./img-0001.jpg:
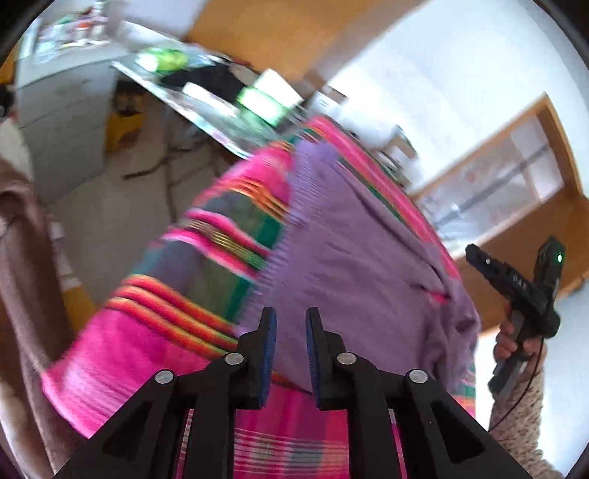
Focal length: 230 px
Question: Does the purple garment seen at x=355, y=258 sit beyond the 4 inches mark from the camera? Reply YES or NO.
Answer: YES

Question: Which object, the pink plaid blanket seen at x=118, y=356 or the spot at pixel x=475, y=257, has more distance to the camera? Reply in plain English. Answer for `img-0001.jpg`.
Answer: Of the pink plaid blanket seen at x=118, y=356 and the spot at pixel x=475, y=257, the one with the larger depth is the spot at pixel x=475, y=257.

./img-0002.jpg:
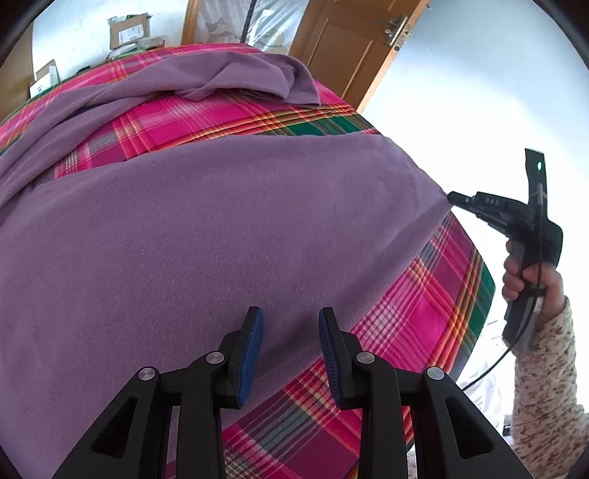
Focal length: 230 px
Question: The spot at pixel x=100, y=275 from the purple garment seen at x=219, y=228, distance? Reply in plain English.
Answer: A straight line from the spot at pixel x=100, y=275 to the purple garment seen at x=219, y=228 would be 3.3 inches long.

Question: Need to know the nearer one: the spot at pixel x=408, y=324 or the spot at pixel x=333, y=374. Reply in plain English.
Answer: In this photo, of the spot at pixel x=408, y=324 and the spot at pixel x=333, y=374, the one closer to the camera is the spot at pixel x=333, y=374.

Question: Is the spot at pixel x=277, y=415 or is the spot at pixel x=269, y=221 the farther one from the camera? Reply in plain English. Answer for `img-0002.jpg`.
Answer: In terms of distance to the camera, between the spot at pixel x=277, y=415 and the spot at pixel x=269, y=221 the larger belongs to the spot at pixel x=269, y=221.

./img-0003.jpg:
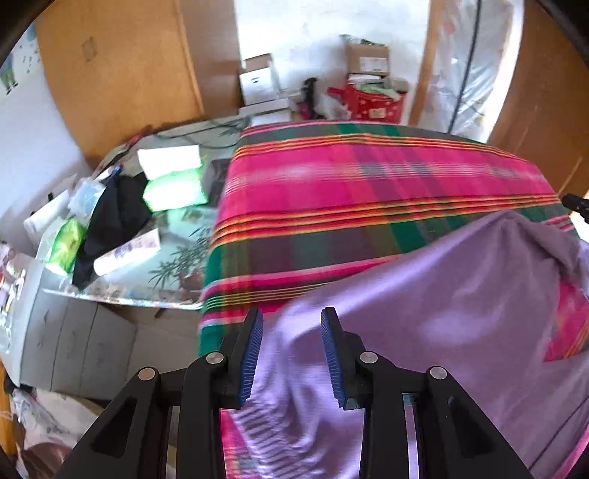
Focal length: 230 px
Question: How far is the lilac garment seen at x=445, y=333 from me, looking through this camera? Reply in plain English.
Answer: The scene depth at the lilac garment seen at x=445, y=333 is 6.0 inches.

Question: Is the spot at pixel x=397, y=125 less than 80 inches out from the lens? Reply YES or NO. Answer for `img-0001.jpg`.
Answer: YES

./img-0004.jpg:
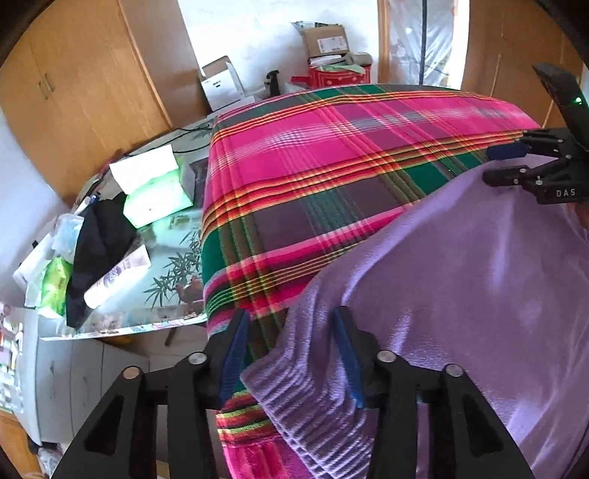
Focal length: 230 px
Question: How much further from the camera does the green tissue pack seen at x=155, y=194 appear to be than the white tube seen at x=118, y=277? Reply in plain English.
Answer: Along the optical axis, the green tissue pack seen at x=155, y=194 lies beyond the white tube seen at x=118, y=277 by 1.7 inches.

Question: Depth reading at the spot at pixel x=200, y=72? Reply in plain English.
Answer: The distance from the camera to the spot at pixel x=200, y=72 comes out to 35.4 inches.

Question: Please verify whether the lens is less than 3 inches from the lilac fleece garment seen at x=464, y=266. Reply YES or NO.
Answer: NO

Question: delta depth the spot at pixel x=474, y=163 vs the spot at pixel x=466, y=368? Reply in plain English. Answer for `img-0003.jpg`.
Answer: The additional distance from the camera to the spot at pixel x=474, y=163, beyond the spot at pixel x=466, y=368, is 6.4 inches.

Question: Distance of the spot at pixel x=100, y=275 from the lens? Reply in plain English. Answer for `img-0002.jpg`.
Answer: The camera is separated from the spot at pixel x=100, y=275 by 4.0 inches.

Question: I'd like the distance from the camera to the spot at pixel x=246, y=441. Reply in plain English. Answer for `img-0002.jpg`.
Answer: The z-distance from the camera to the spot at pixel x=246, y=441 is 3.5 inches.

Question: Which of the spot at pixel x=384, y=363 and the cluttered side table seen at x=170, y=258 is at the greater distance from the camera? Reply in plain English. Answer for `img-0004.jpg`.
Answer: Depth comparison of the spot at pixel x=384, y=363 and the cluttered side table seen at x=170, y=258: the farther is the cluttered side table seen at x=170, y=258.

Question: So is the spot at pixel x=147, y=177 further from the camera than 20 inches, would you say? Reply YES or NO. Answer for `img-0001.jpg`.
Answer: YES

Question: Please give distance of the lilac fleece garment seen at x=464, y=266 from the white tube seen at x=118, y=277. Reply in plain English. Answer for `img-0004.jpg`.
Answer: The distance from the lilac fleece garment seen at x=464, y=266 to the white tube seen at x=118, y=277 is 17.2 inches.

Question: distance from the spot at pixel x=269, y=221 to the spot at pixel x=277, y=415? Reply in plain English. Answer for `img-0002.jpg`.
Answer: The Euclidean distance from the spot at pixel x=269, y=221 to the spot at pixel x=277, y=415 measures 4.8 inches.

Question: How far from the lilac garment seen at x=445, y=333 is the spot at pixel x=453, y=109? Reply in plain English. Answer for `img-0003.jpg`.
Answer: The segment joining the spot at pixel x=453, y=109 and the lilac garment seen at x=445, y=333 has a length of 70.0 inches.

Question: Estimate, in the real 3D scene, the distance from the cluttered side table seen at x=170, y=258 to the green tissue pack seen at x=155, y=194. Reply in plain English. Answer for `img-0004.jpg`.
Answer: As the crow flies, the cluttered side table seen at x=170, y=258 to the green tissue pack seen at x=155, y=194 is 4.6 inches.

